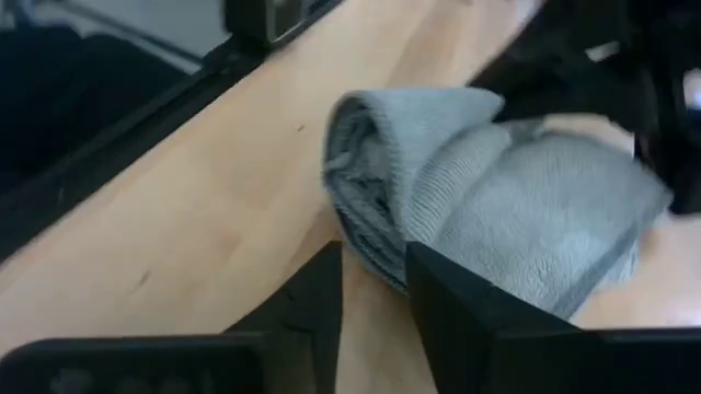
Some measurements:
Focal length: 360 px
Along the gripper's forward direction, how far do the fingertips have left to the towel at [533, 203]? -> Estimated 3.5 cm.
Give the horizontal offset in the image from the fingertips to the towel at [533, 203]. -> My estimate is 6.2 cm to the right.
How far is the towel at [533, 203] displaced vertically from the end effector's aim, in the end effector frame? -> The towel at [533, 203] is 0.5 cm up.
